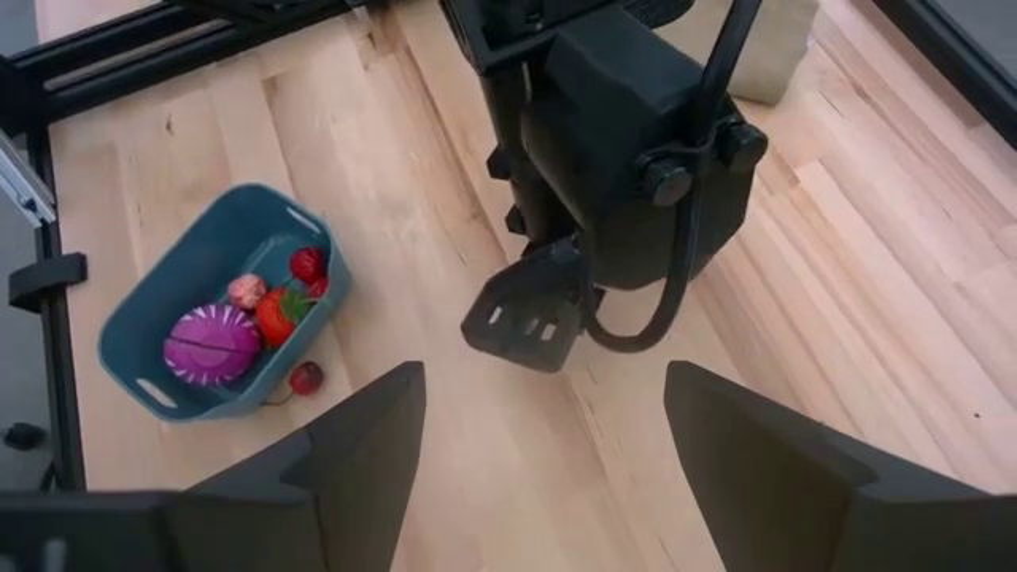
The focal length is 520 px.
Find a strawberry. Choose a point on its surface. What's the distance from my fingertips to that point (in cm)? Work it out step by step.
Where the fingertips would meet: pixel (555, 377), depth ~ 10.9 cm
Strawberry: pixel (283, 304), depth ~ 34.9 cm
Forward = object depth - fingertip depth = 34.9 - 10.9 = 24.0 cm
Right of the fingertips ~ -16.1 cm
Down from the fingertips ~ -0.9 cm
Total distance = sqrt(forward**2 + right**2 + down**2) = sqrt(24.0**2 + (-16.1)**2 + (-0.9)**2) = 28.9 cm
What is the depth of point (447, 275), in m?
0.39
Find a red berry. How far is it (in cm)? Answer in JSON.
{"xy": [305, 375], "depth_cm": 35.4}
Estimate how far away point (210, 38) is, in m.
0.48
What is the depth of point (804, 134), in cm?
40.9
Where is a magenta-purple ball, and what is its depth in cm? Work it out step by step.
Position in the image: (213, 343)
Opposite edges: (183, 316), (240, 374)
Size in the image = sqrt((240 - 183)**2 + (374 - 316)**2) = 81 px
Real size ~ 5.2 cm
Distance = focal length * real size / size in the image = 520 * 5.2 / 81 = 33.4 cm
